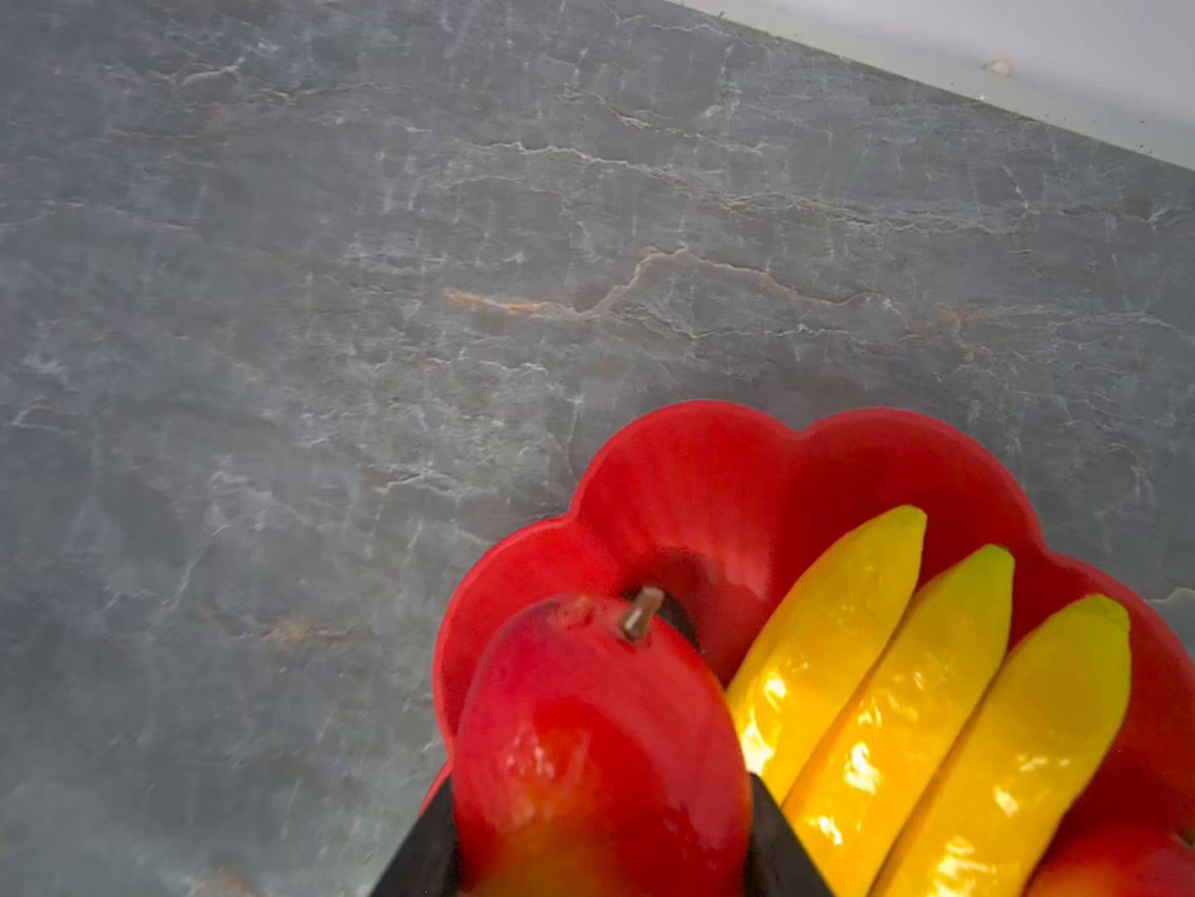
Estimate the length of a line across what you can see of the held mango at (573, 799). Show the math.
Real span ≈ 4.0 cm
Edge pixels: (454, 799), (750, 799)
Span in the image = 750 - 454 = 296 px
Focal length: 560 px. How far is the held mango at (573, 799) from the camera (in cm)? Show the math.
Depth = focal length * real span / span in the image = 560 * 4.0 / 296 = 7.6 cm
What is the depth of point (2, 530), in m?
0.291
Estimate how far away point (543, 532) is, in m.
0.207
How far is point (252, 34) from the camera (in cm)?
34.1
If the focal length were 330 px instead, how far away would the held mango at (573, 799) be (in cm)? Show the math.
Depth = focal length * real span / span in the image = 330 * 4.0 / 296 = 4.5 cm
